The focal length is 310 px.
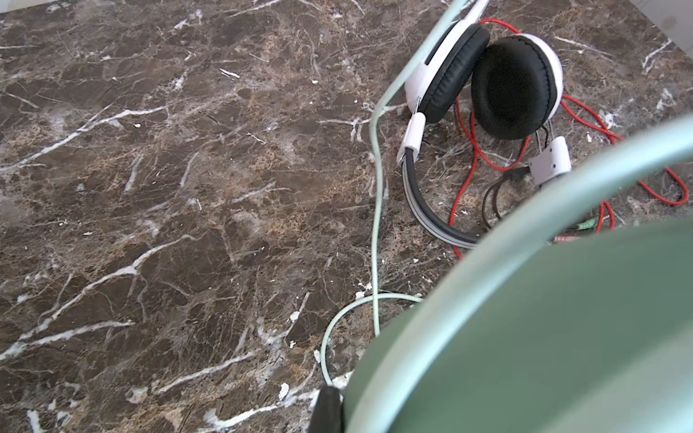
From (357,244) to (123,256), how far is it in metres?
0.224

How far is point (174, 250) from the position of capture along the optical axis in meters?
0.299

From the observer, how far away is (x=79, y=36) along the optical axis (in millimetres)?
387

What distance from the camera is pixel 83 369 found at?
25.5 cm

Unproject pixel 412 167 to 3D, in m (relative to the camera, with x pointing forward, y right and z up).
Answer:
(0.302, 0.063, 0.043)

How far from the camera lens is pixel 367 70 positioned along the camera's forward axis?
1.337 ft

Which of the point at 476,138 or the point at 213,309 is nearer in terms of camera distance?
the point at 213,309

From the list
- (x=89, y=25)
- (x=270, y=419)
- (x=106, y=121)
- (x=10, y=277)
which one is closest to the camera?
(x=270, y=419)

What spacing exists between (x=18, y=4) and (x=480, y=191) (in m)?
0.606

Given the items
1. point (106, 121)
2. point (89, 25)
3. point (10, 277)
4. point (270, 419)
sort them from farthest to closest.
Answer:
1. point (89, 25)
2. point (106, 121)
3. point (10, 277)
4. point (270, 419)

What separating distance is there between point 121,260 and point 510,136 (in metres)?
0.420

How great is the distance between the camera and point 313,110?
37.6 centimetres

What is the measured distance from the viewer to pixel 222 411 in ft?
0.827

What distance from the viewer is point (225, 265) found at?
0.976 ft

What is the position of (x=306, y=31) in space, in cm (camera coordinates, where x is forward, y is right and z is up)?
(42.5, -5.3, 23.1)

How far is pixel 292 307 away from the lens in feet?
0.944

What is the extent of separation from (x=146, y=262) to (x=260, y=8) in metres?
0.344

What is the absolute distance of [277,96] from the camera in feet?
1.243

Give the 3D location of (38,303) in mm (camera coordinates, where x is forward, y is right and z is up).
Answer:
(271, -272, -72)

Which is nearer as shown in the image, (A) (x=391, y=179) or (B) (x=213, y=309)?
(B) (x=213, y=309)

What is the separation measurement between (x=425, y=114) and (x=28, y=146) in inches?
16.54

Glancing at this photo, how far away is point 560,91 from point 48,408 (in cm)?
52.4
